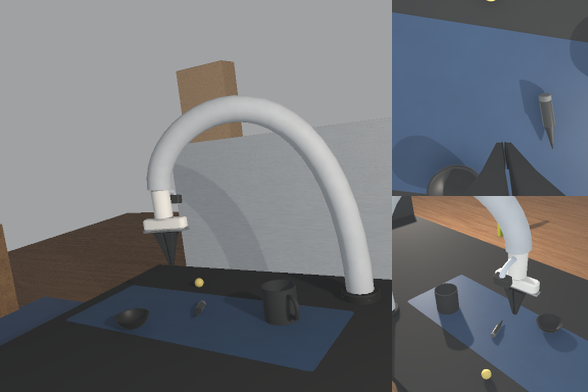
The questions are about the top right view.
The gripper needs to line up with the marker at pixel [547, 115]; what side-to-side move does that take? Give it in mm. Just the number. Positive means right. -> +68
Please report the distance between the fingertips and the bowl at pixel [451, 181]. Give it in mm. Just the number. -> 182
If the gripper moves 130 millimetres in the direction it points, is it still short of the marker at pixel [547, 115], or not? Reply YES or NO. -> NO
